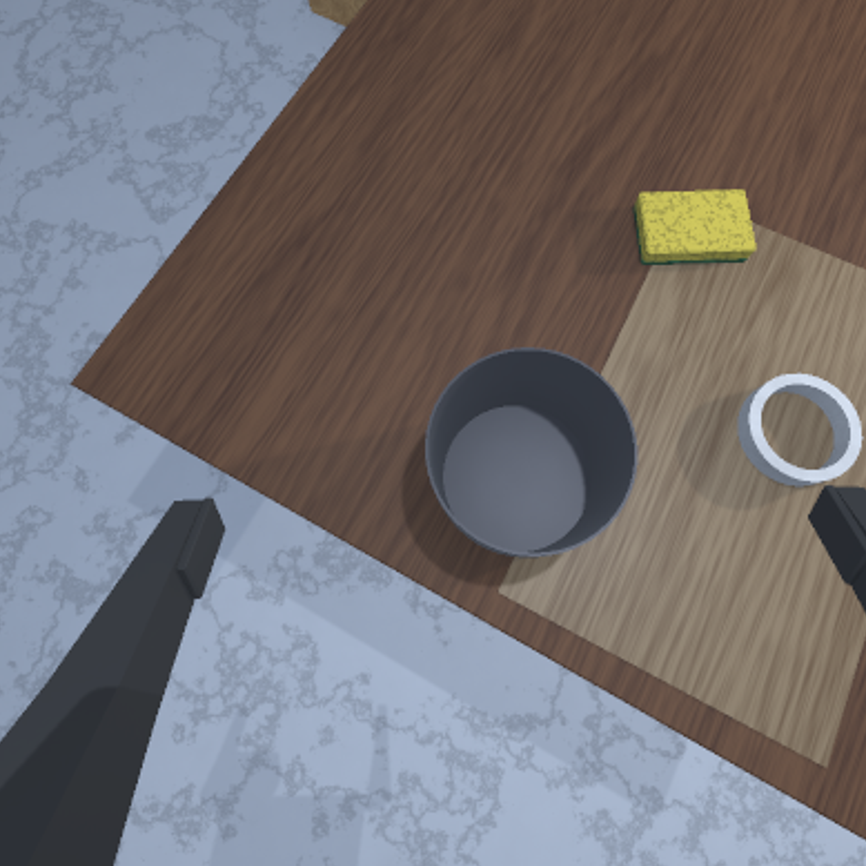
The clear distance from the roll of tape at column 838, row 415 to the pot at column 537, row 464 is 13.5 cm.
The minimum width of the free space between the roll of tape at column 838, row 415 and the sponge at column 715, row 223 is 12.4 cm.
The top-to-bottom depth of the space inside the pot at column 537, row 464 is 12.0 cm.
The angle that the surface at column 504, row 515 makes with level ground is 0°.
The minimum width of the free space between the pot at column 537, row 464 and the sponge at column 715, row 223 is 17.7 cm.
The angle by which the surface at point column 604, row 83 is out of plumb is 90°.
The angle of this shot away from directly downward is 14°.
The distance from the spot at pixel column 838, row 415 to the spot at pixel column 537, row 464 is 26.8 cm.
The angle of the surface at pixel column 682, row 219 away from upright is 90°.
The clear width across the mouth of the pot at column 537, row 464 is 14.0 cm.
